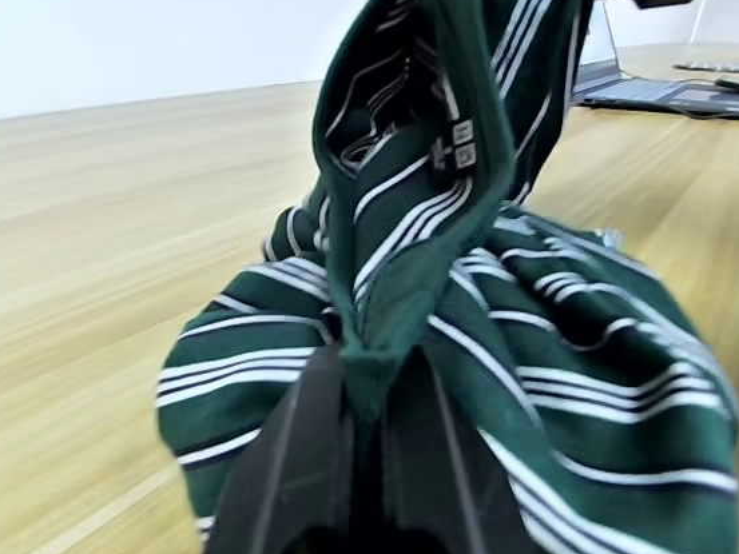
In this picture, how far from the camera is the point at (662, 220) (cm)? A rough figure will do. approximately 30 centimeters
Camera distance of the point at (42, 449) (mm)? approximately 123 millimeters
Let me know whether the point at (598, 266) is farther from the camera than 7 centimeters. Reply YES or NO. YES
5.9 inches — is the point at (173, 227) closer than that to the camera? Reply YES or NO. NO
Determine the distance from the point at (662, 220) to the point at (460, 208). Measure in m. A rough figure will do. approximately 0.26 meters
